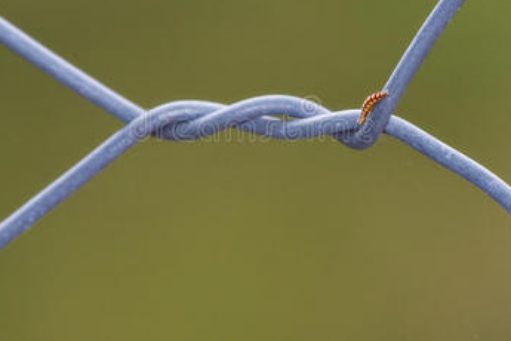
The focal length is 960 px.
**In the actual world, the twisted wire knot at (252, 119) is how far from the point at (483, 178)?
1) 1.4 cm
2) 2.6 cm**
2

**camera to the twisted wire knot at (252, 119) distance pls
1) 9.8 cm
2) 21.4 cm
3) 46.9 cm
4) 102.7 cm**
1

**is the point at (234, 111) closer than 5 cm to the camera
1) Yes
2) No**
2

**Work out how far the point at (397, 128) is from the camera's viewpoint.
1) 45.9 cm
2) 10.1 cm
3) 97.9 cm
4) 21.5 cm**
2

